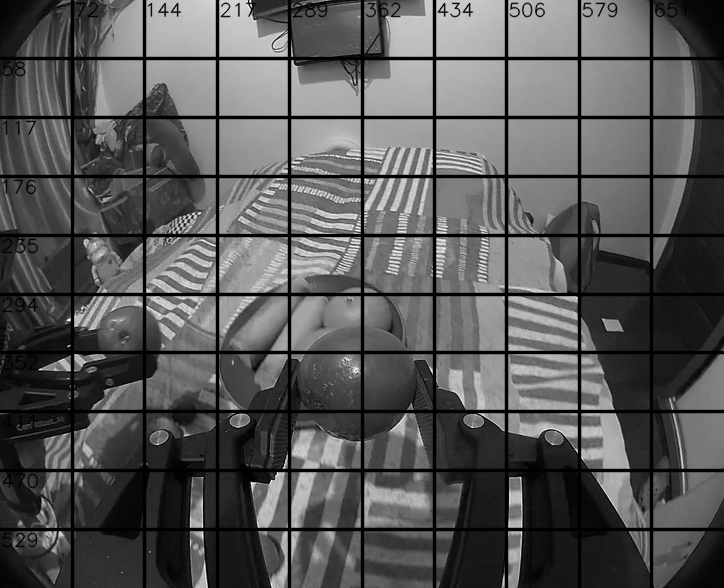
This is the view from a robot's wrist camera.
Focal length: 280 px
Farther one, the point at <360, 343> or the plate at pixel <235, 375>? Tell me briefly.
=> The plate at pixel <235, 375> is farther.
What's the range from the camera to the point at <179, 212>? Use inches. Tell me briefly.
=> The depth is 54.8 inches.
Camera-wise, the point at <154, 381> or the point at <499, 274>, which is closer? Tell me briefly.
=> The point at <154, 381> is closer to the camera.
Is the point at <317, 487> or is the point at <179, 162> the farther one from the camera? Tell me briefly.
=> The point at <179, 162>, I'd say.
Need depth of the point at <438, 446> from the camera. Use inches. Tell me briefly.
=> I'd say 2.6 inches.
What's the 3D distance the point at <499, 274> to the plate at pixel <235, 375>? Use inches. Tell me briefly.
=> Best guess: 14.9 inches.
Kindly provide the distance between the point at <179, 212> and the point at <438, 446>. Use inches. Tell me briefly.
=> About 70.6 inches.
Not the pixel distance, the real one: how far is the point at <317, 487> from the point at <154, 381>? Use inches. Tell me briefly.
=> Roughly 9.1 inches.
